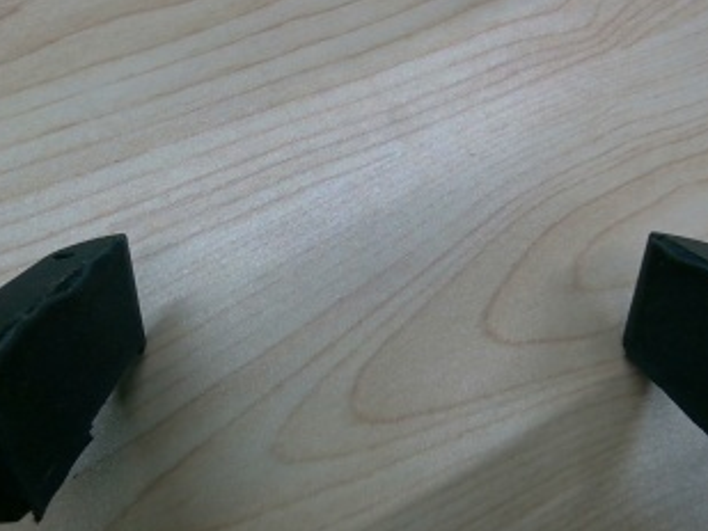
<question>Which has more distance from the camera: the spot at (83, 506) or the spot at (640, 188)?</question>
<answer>spot at (640, 188)</answer>
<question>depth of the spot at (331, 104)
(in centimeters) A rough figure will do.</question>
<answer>14</answer>
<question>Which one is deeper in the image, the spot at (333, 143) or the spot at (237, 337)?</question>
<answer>spot at (333, 143)</answer>
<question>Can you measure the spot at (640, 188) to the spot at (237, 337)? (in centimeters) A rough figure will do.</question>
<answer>11</answer>
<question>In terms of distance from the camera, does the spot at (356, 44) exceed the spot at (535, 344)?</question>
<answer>yes</answer>
